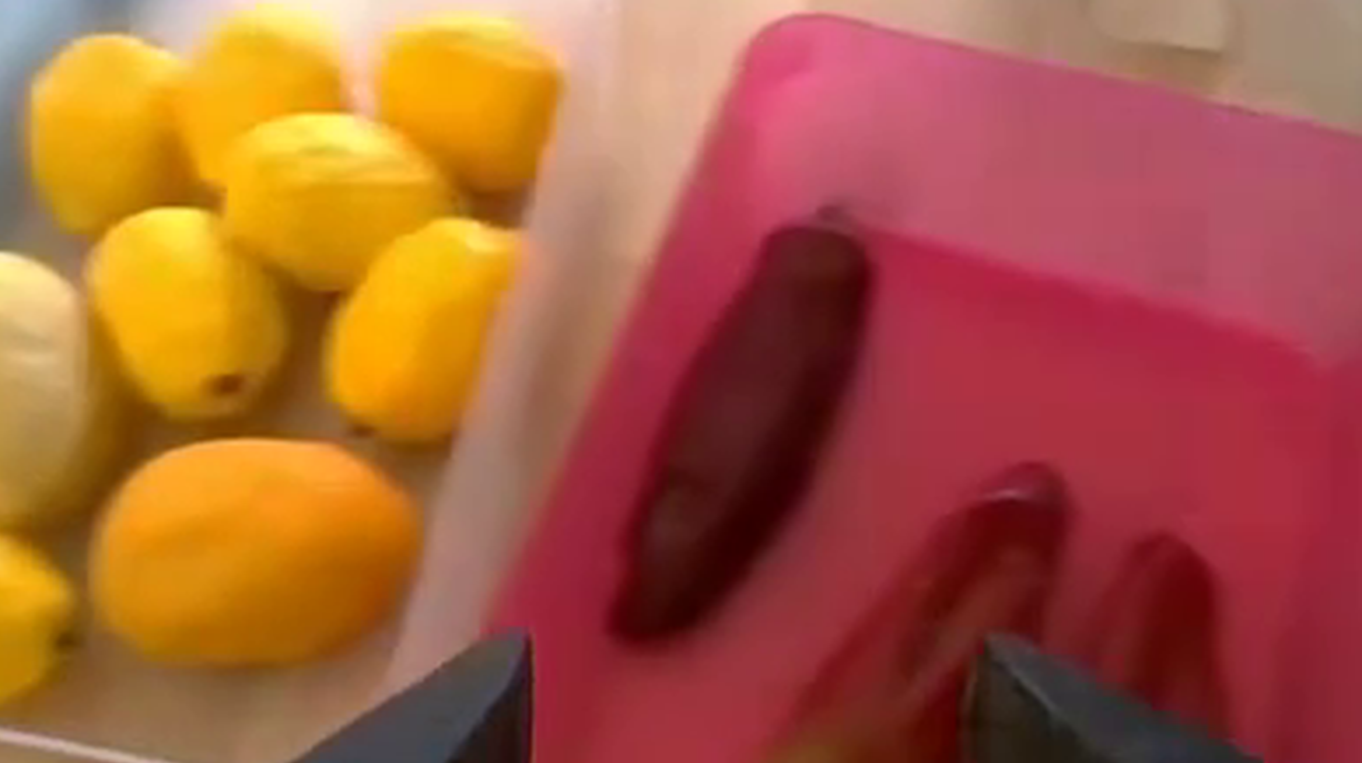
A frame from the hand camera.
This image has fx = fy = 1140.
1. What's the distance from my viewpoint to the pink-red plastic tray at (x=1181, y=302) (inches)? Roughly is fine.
Roughly 13 inches.
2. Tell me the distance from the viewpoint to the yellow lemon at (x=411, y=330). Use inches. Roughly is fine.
It's about 12 inches away.
